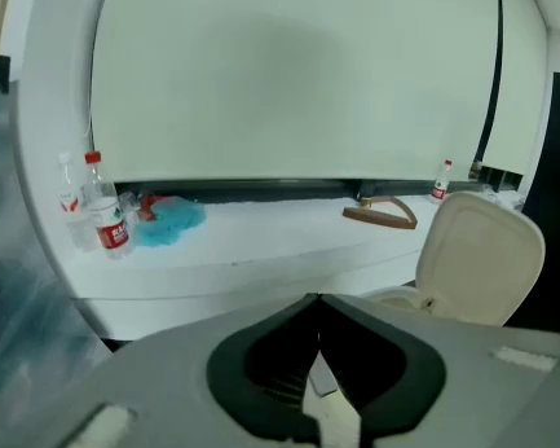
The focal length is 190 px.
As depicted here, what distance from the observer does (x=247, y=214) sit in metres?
0.596

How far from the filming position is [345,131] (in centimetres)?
53.9

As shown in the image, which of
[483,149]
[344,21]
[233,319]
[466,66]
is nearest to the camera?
[233,319]

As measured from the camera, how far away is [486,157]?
772 millimetres

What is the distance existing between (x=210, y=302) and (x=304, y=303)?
432mm

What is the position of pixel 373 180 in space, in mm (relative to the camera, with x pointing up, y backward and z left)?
(165, -683, -357)

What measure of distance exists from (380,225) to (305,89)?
0.474 m

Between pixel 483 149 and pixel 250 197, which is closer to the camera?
pixel 250 197

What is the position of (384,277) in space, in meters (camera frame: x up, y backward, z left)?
(-0.199, -0.623, -0.363)

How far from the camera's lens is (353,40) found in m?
0.395

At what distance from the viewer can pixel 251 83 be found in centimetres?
42.1

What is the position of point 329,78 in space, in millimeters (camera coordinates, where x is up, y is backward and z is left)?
(410, -448, -127)

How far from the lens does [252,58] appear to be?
39.0cm

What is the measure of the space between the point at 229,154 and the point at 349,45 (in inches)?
18.59

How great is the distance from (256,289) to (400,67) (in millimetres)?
819

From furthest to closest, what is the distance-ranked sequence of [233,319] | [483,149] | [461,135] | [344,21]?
1. [483,149]
2. [461,135]
3. [344,21]
4. [233,319]

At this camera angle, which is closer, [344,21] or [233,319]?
[233,319]

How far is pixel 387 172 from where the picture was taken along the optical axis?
25.84 inches

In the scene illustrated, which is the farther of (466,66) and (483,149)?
(483,149)

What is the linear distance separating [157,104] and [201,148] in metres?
0.156

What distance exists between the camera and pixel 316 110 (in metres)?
0.490

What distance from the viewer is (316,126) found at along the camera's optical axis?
51.3 centimetres

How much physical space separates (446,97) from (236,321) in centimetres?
102.4
